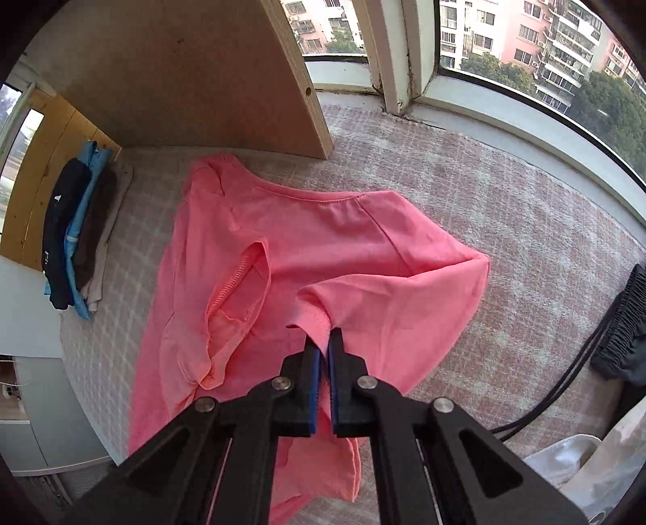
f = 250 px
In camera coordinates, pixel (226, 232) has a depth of 22.2 centimeters.
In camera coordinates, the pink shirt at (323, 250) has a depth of 19.7 centimeters.
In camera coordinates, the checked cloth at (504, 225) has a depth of 16.6 centimeters.
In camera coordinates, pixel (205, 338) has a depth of 20.5 centimeters.
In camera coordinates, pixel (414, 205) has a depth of 19.1 centimeters.
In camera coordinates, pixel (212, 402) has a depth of 6.7 centimeters.
